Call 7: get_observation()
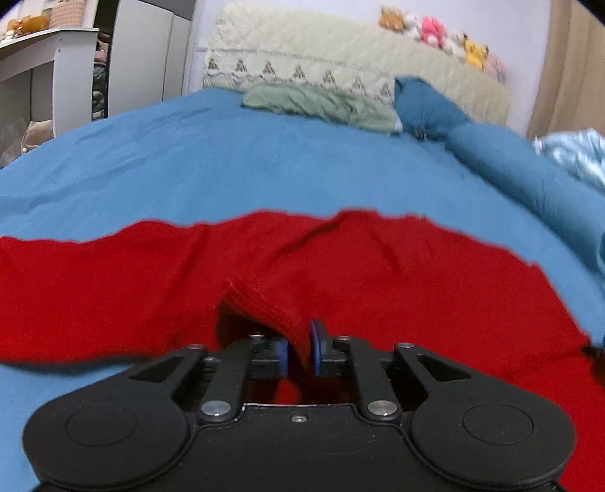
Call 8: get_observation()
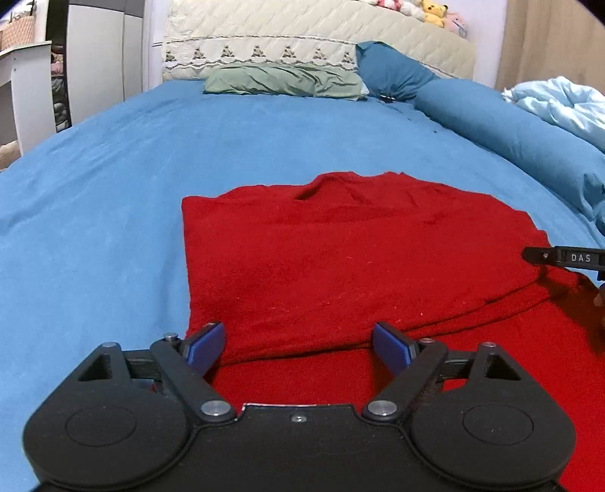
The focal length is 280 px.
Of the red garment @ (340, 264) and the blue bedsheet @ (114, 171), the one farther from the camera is the blue bedsheet.
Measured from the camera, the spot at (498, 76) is 92.8 centimetres away.
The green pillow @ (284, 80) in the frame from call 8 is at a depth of 91.1 centimetres.
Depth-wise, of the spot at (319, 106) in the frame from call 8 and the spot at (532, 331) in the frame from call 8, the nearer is the spot at (532, 331) in the frame from call 8.
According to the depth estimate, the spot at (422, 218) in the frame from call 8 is 25.3 centimetres from the camera.
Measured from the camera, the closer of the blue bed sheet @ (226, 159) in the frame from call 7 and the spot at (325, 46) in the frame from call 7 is the blue bed sheet @ (226, 159) in the frame from call 7.
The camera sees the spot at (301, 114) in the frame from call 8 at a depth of 63.5 centimetres.
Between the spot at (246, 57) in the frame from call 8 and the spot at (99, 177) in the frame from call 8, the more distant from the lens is the spot at (246, 57) in the frame from call 8.
